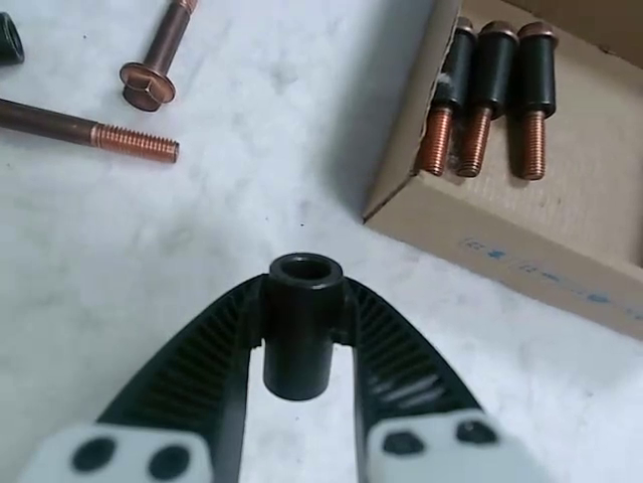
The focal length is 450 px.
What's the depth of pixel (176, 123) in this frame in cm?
Estimated at 18.7 cm.
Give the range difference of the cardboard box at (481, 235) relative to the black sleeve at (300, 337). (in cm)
3.3 cm.
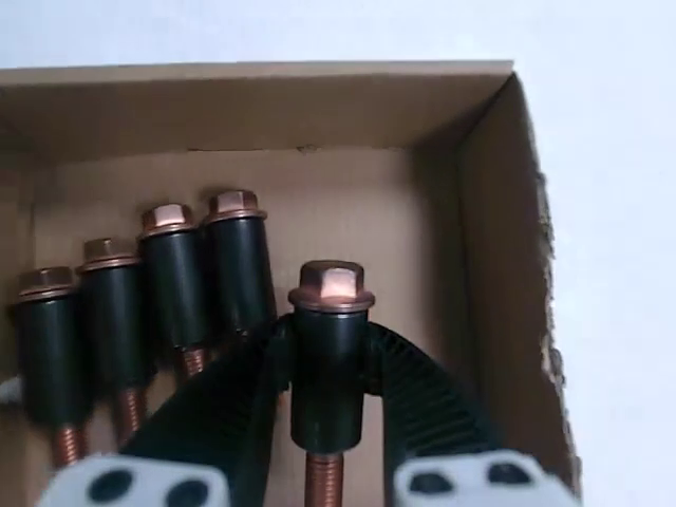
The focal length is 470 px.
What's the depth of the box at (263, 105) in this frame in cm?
Estimated at 13.6 cm.
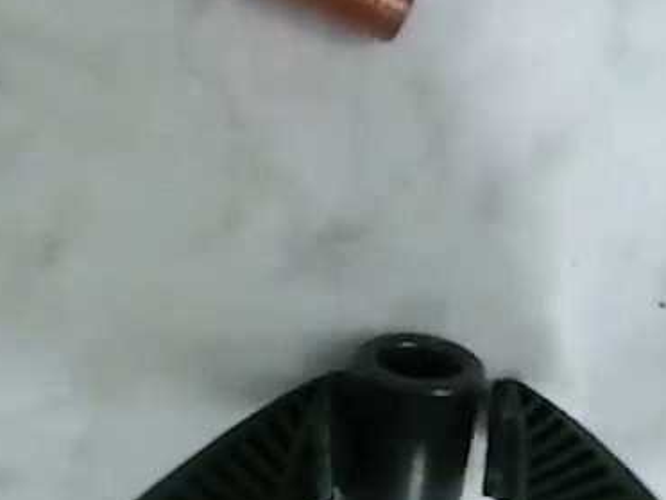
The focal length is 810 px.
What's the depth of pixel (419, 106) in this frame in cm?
Estimated at 12.0 cm.
